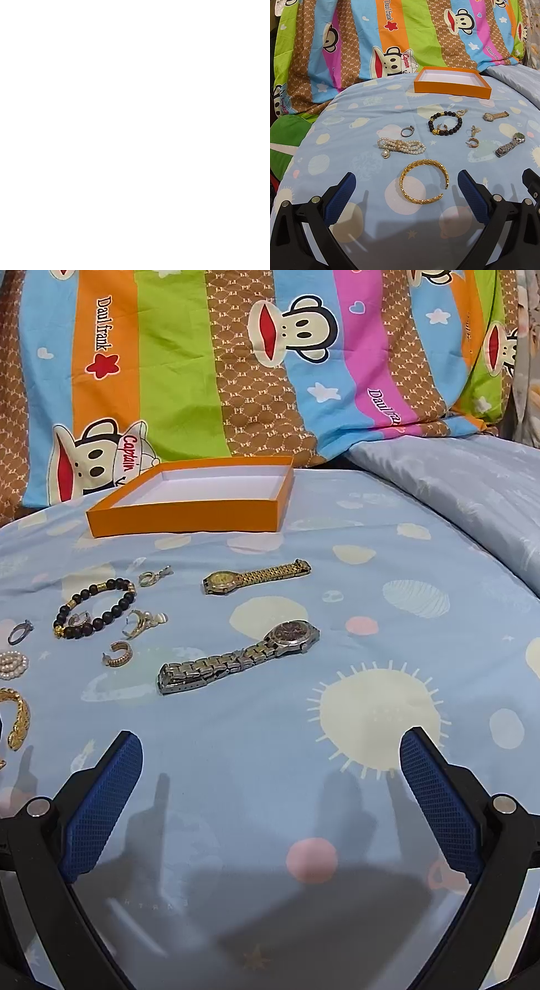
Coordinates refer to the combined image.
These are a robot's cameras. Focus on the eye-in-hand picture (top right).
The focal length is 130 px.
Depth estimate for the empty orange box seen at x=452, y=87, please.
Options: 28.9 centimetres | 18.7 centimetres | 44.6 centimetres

28.9 centimetres

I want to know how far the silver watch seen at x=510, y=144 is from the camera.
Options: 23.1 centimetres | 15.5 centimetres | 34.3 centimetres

15.5 centimetres

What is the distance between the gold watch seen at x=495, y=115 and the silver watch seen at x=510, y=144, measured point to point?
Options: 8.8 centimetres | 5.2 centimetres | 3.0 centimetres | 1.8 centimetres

8.8 centimetres

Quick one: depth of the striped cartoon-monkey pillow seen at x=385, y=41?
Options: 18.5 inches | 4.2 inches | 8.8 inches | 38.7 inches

18.5 inches

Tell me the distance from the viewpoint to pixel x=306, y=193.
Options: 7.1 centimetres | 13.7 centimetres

13.7 centimetres

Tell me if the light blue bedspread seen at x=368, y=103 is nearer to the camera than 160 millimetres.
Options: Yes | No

No

